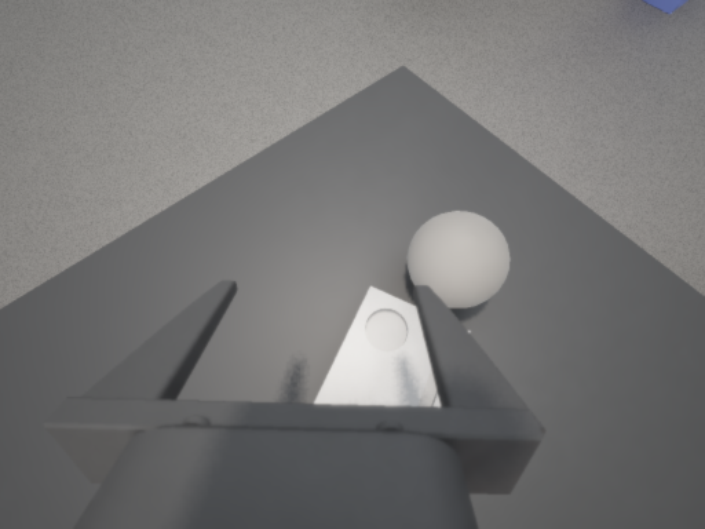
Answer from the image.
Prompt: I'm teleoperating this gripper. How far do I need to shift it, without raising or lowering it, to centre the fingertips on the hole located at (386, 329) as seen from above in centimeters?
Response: About 3.2 cm.

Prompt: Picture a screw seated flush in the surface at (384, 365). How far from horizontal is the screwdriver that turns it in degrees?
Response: About 90°.

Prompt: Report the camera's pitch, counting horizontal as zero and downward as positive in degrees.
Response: About 68°.

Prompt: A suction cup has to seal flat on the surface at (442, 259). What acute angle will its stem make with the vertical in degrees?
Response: About 38°.

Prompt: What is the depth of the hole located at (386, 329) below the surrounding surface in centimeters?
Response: About 0.7 cm.

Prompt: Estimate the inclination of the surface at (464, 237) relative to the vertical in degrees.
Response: About 82°.

